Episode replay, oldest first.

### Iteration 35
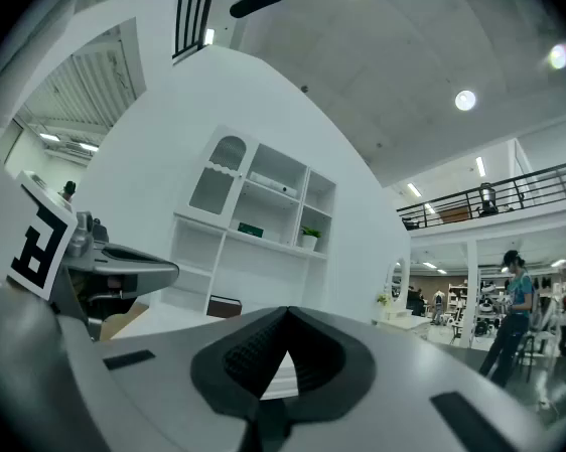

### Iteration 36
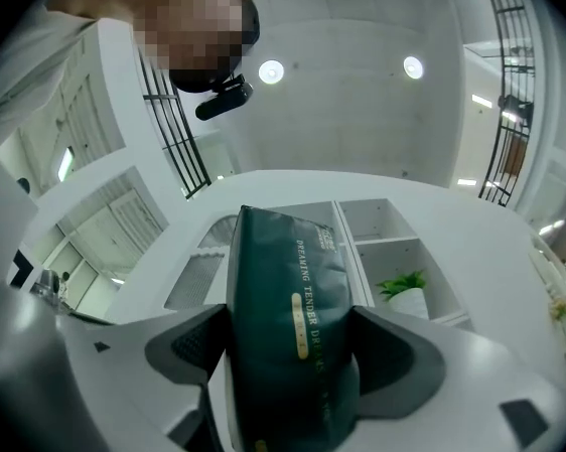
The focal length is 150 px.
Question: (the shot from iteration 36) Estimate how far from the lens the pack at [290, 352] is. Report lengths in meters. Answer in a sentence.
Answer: I'd estimate 0.08m.

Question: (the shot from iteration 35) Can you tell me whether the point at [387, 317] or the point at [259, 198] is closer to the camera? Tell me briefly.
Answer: Going with the point at [259, 198].

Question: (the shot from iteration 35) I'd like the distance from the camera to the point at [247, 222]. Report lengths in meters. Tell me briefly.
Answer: Estimated at 1.08m.

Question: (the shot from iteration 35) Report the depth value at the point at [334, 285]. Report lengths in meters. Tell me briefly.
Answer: Roughly 1.25m from the viewpoint.

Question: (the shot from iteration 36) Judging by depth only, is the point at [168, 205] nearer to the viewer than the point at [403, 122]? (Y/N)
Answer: Y

